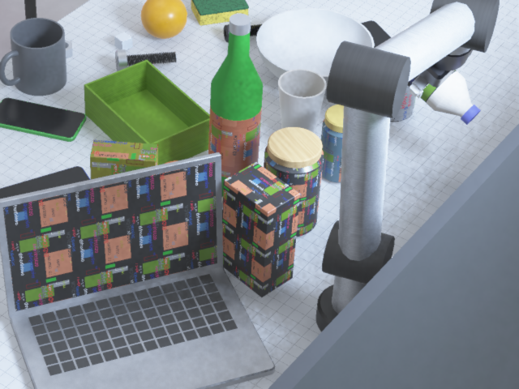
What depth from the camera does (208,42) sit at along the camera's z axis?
2501mm

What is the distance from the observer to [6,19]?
369.7 centimetres

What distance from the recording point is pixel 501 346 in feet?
7.21

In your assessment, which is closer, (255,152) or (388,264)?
(388,264)

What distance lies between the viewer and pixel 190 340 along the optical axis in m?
1.96

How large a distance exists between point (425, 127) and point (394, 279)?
76.5 cm

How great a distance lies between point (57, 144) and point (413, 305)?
769 mm

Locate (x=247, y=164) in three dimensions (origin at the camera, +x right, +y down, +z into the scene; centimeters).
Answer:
(-1.8, -4.5, 216.4)

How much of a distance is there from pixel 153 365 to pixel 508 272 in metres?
0.52

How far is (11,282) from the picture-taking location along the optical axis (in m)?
1.95

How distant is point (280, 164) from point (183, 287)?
0.723 ft

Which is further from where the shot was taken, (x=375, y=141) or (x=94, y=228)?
(x=94, y=228)

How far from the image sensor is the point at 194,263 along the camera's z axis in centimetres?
204.8

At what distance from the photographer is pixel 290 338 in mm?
1989

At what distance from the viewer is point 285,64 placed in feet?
8.05

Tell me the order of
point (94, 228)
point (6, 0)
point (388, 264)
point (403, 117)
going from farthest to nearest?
point (6, 0) > point (403, 117) > point (94, 228) > point (388, 264)

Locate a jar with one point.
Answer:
(298, 169)

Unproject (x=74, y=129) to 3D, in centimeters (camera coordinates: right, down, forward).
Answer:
(-29.3, -10.3, 229.3)

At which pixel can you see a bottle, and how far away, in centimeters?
[236, 104], 208.1 centimeters
